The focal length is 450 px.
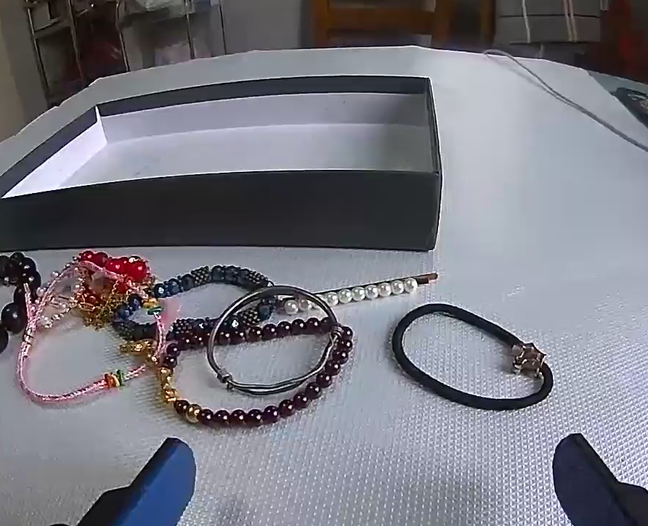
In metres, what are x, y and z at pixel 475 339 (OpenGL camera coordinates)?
(0.058, -0.029, -0.163)

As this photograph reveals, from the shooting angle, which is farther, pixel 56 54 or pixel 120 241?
pixel 56 54

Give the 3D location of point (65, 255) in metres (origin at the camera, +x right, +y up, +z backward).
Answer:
(-0.158, 0.009, -0.241)

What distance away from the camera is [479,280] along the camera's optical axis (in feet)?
0.626

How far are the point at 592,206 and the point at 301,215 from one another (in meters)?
0.177

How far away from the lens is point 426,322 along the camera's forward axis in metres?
0.173

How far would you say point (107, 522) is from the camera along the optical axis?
0.070 m

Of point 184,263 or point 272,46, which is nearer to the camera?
point 184,263

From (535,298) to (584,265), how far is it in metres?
0.043

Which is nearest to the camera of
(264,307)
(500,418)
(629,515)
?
(629,515)

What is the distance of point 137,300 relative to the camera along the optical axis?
193mm

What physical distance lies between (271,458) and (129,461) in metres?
0.051

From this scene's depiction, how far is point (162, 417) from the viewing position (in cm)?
14.7

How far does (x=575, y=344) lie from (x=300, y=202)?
0.438 ft

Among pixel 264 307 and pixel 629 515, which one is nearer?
pixel 629 515

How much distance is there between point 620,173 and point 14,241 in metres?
0.426

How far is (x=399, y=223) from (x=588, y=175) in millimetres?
171

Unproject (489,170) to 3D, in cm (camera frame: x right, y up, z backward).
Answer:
(10.7, 6.3, -27.6)

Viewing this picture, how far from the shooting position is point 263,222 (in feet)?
0.695

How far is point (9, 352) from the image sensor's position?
7.10 inches

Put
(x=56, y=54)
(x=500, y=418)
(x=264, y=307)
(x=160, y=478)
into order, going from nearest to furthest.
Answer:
(x=160, y=478) < (x=500, y=418) < (x=264, y=307) < (x=56, y=54)

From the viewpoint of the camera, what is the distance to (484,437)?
5.11 inches

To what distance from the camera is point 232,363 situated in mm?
164
